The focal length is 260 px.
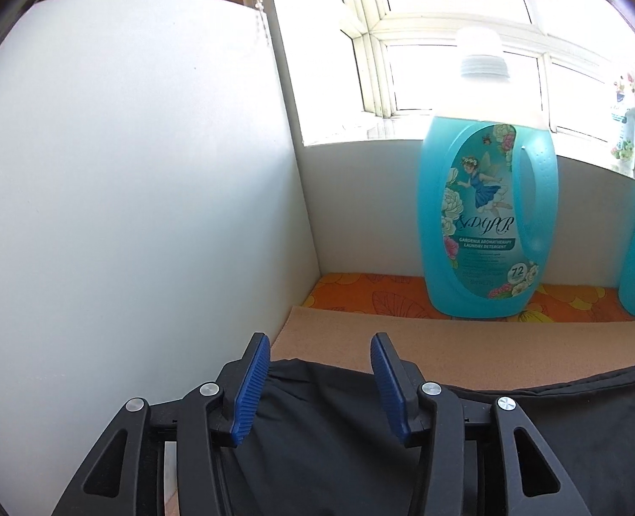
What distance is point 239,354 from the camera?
0.22 m

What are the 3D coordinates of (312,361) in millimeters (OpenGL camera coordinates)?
(-5, -102, -245)

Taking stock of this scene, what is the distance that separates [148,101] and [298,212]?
0.21 meters

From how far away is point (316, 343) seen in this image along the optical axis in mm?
265

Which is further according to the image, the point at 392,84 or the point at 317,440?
the point at 392,84

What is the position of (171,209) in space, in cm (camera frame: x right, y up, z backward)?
(-9.5, 3.3, -15.0)

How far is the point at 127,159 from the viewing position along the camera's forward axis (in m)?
0.11

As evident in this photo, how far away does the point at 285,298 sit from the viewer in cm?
29.0

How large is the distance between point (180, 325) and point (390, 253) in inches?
10.69

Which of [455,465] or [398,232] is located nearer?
[455,465]

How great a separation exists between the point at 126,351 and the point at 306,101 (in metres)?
0.31

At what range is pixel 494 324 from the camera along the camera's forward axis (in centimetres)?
23.0

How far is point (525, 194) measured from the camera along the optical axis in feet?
0.57

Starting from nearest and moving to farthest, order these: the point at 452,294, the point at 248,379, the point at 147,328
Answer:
the point at 248,379
the point at 147,328
the point at 452,294

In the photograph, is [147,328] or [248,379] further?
[147,328]

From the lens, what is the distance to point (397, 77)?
2.559 ft

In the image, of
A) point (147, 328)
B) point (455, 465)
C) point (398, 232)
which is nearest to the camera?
point (455, 465)

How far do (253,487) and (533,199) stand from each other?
31.7cm

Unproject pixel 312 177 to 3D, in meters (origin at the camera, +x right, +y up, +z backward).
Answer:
(-0.006, 0.102, -0.319)

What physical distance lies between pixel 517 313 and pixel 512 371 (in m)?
0.08

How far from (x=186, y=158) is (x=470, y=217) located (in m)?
0.23

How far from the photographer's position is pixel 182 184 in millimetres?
156

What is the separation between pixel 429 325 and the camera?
0.838 feet
